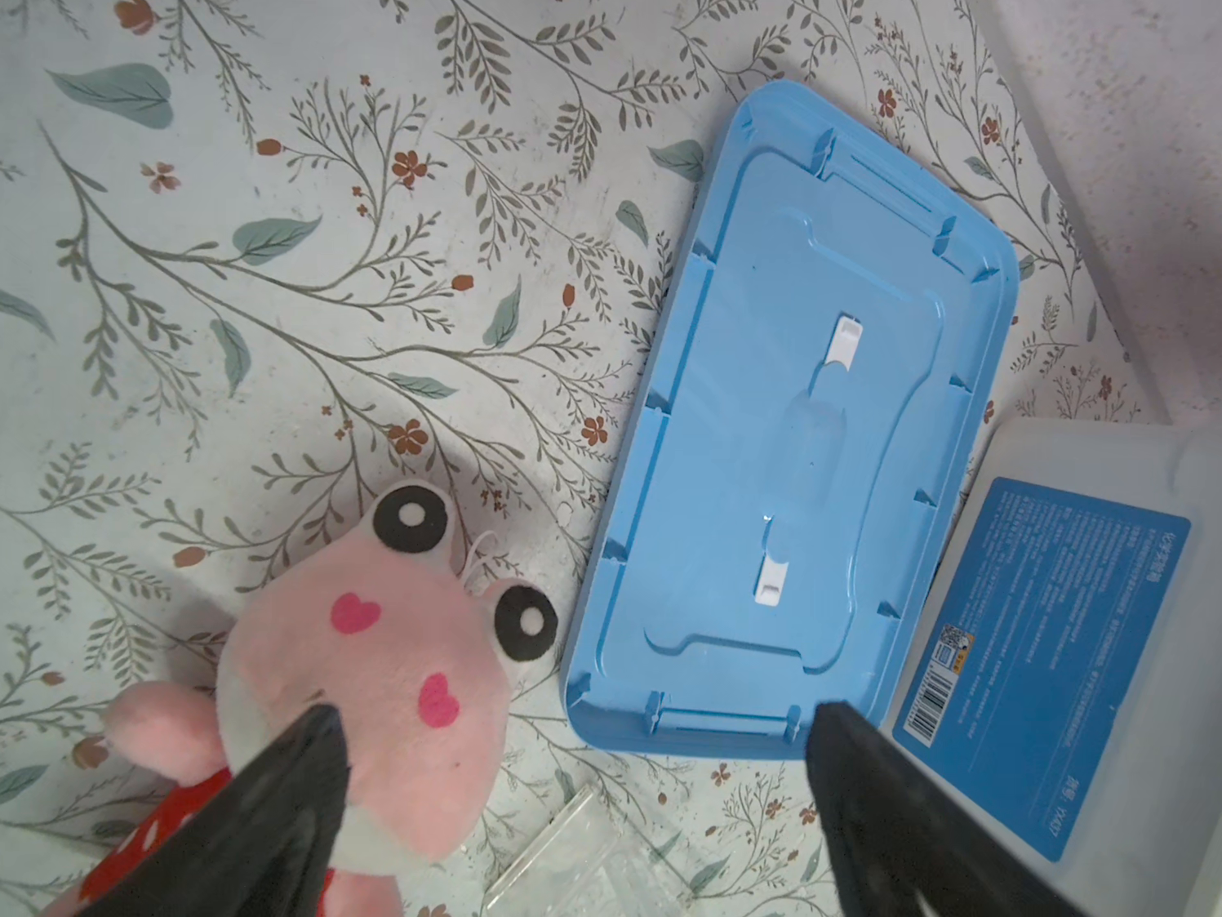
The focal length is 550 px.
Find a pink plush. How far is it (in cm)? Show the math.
Pixel: (366, 633)
Opposite edges: (253, 597), (482, 808)
Size in pixels = sqrt((482 - 253)^2 + (808 - 597)^2) = 311 px
Real size ≈ 10.8 cm
Distance = focal length * real size / size in pixels = 550 * 10.8 / 311 = 19.1 cm
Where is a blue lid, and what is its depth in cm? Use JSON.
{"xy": [807, 408], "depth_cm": 31.9}
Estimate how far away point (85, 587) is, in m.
0.207
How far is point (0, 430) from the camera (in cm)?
19.1
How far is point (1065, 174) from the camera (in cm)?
40.5
